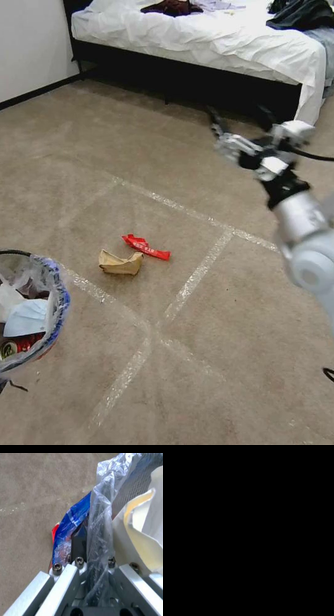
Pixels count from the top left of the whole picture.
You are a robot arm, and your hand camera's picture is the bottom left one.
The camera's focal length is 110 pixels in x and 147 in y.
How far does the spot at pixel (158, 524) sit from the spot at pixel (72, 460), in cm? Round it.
107 cm.
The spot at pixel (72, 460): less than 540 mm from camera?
No.
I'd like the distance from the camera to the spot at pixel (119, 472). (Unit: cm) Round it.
11 cm.
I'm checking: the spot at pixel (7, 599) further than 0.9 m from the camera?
No.
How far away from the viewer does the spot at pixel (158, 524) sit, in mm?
102 mm.
